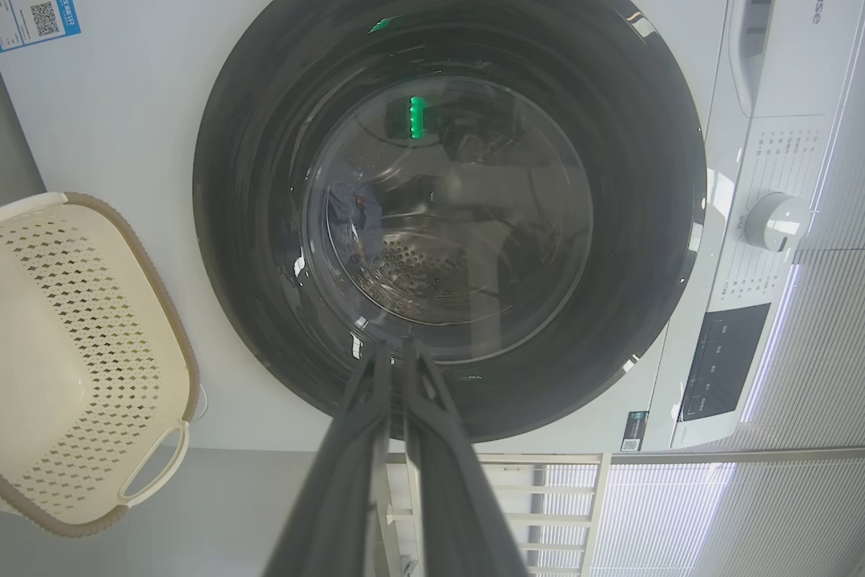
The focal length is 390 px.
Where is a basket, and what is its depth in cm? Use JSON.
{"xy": [45, 367], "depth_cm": 42.3}
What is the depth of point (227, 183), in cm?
36.2
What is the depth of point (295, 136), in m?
0.35
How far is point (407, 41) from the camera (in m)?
0.32
